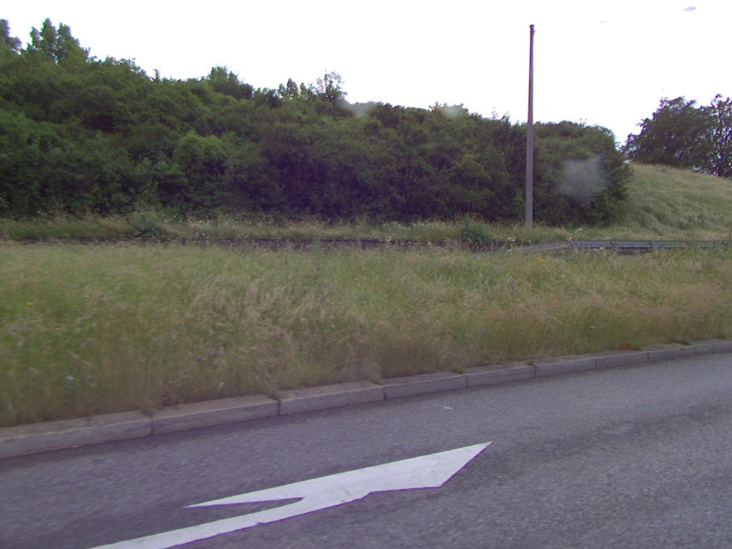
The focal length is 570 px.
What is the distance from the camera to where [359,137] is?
2784 cm

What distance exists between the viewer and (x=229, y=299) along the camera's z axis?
21.3ft

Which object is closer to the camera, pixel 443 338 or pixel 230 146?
pixel 443 338

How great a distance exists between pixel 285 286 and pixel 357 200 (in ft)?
67.1

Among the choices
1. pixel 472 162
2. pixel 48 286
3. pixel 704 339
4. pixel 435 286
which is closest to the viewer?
pixel 48 286

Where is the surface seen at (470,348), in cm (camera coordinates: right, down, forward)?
(125, 86, 704)

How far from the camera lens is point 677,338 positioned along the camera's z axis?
29.7ft

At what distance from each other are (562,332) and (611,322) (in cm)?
86

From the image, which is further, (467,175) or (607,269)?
(467,175)

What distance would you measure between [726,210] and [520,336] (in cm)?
4010

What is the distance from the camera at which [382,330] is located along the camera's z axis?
21.7 ft

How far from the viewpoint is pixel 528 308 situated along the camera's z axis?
288 inches

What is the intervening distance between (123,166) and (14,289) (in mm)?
16925

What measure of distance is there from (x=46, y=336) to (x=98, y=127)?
69.2 ft

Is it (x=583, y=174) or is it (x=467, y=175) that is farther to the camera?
(x=583, y=174)

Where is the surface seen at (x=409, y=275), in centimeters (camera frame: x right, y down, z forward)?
(70, 1, 954)

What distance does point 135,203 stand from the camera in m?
21.2

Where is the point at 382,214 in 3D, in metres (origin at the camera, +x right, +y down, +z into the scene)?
(0.78, -2.84, 27.88)

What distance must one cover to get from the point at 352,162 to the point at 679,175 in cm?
3579

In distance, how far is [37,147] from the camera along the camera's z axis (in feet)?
65.4

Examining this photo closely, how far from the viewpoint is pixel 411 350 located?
6561mm

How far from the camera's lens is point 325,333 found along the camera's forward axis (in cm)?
633

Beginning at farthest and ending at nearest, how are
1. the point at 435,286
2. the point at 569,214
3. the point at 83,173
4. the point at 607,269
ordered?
the point at 569,214, the point at 83,173, the point at 607,269, the point at 435,286
